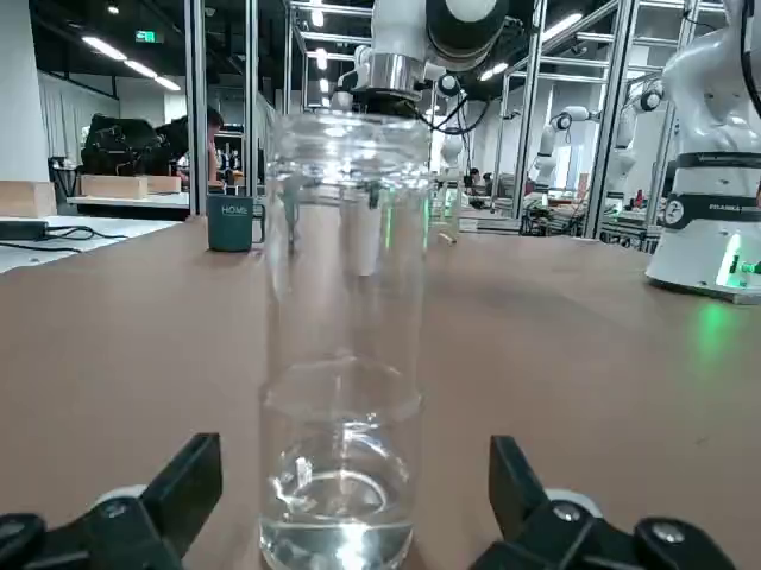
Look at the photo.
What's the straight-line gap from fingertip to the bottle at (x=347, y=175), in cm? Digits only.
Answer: 8.7
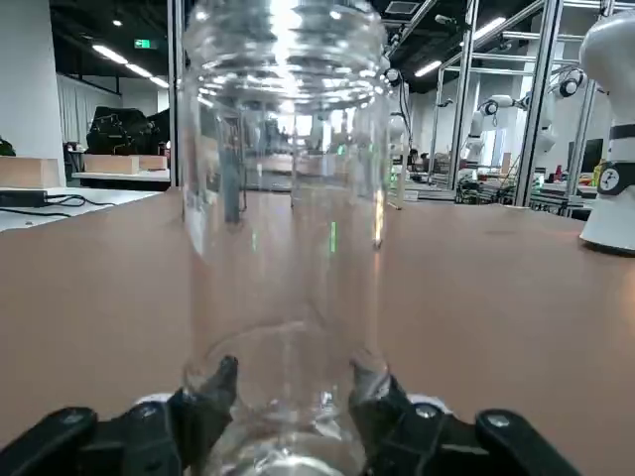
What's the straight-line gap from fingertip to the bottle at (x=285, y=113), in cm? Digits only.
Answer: 10.6
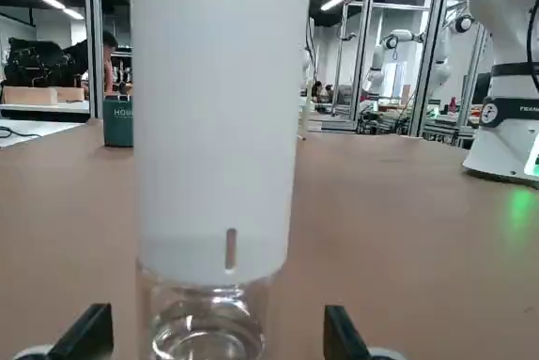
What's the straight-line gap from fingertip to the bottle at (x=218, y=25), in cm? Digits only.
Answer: 11.1
